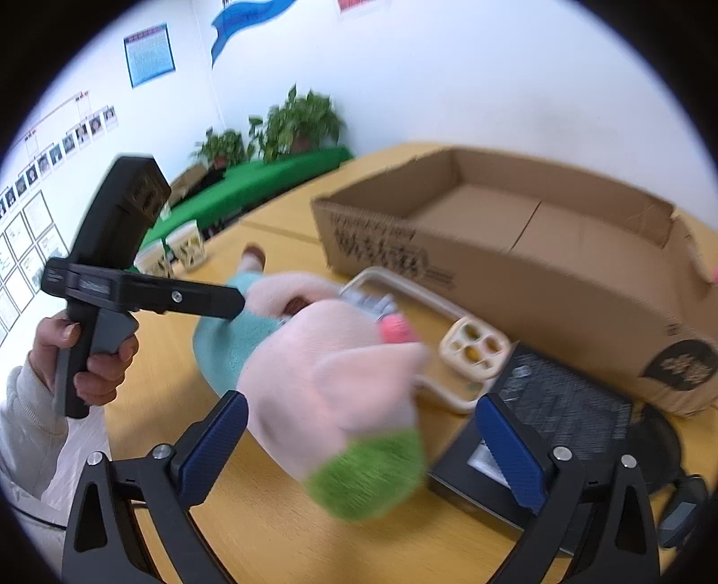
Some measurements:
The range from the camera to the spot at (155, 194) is 17 centimeters.
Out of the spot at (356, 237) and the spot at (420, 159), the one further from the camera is the spot at (420, 159).
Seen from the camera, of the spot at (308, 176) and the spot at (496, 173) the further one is the spot at (308, 176).
